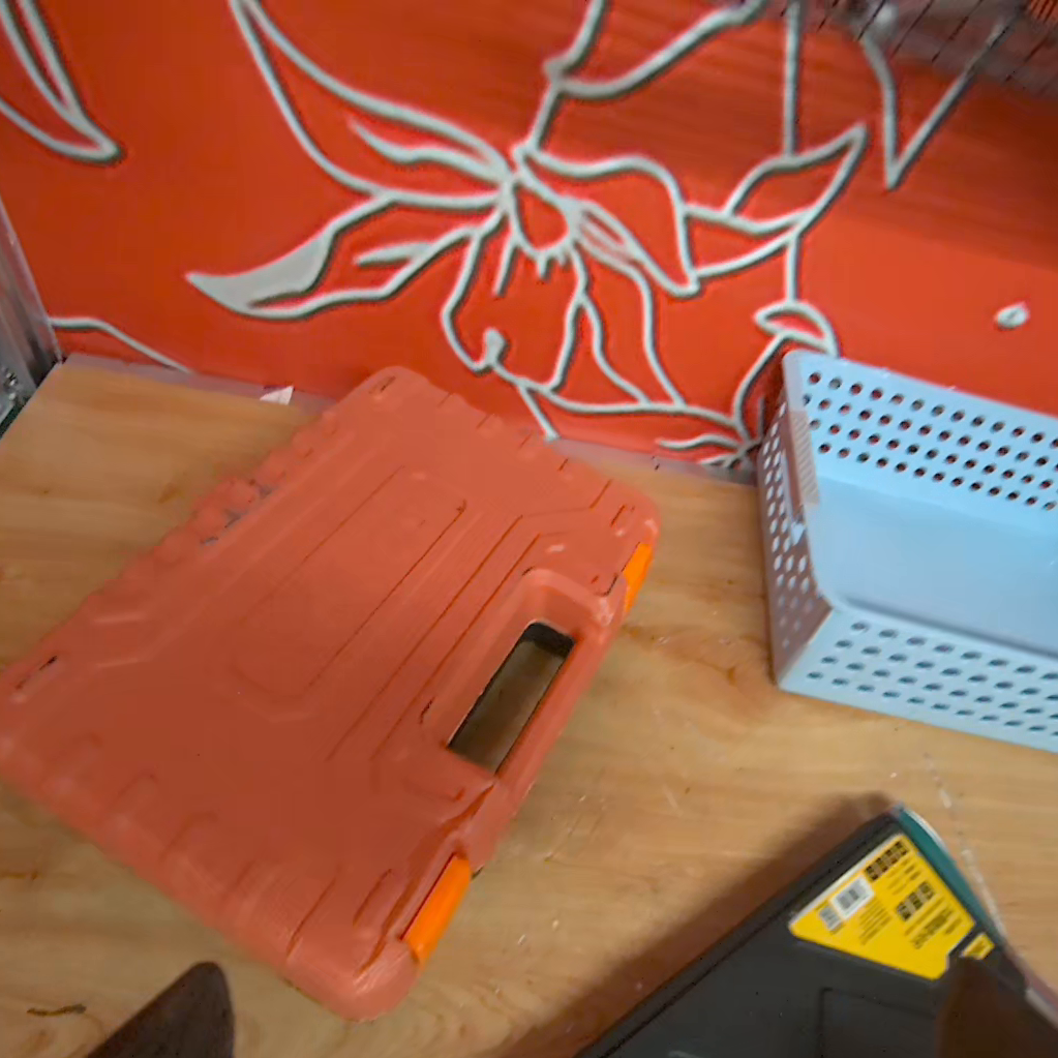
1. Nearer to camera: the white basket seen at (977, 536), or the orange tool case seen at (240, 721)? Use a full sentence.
Looking at the white basket seen at (977, 536) and the orange tool case seen at (240, 721), the camera sits closer to the orange tool case.
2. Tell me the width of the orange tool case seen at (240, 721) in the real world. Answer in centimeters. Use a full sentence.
The real-world width of the orange tool case seen at (240, 721) is close to 18.6 centimeters.
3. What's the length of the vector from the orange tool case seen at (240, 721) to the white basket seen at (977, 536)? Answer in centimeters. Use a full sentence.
distance from the orange tool case seen at (240, 721) to the white basket seen at (977, 536) is roughly 49.1 centimeters
